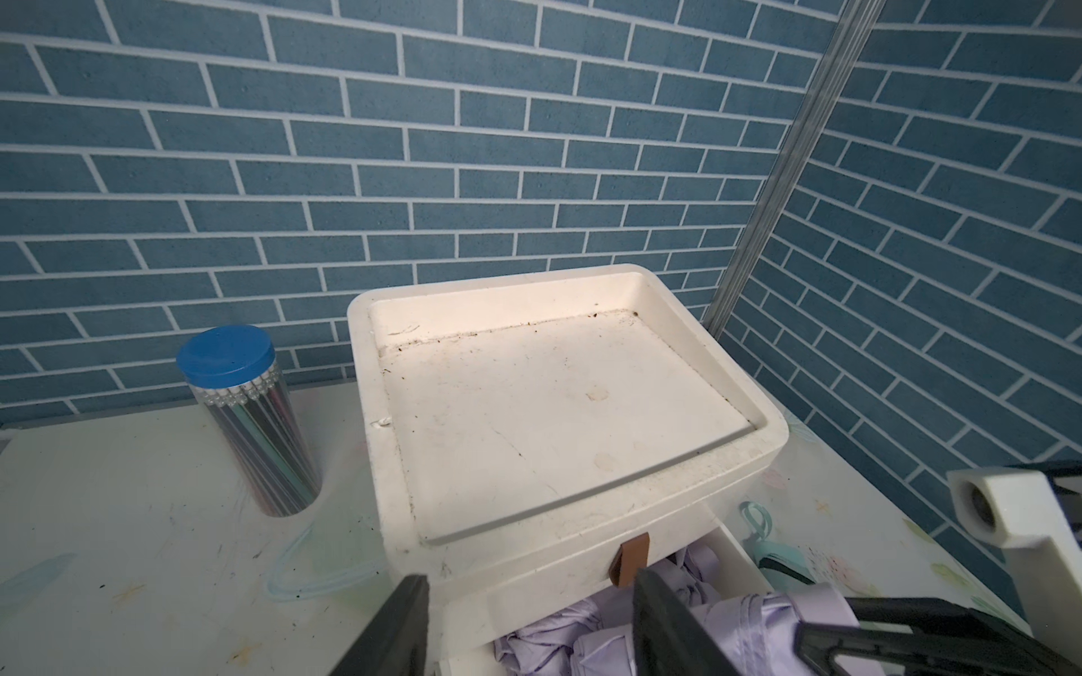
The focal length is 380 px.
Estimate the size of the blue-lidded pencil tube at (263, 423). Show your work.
True size: about 20.7 cm
Opposite edges: (211, 329), (308, 504)
Size in the image = sqrt((308 - 211)^2 + (504 - 329)^2) = 200 px
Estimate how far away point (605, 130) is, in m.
0.529
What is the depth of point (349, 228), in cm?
49.2
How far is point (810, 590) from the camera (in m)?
0.214
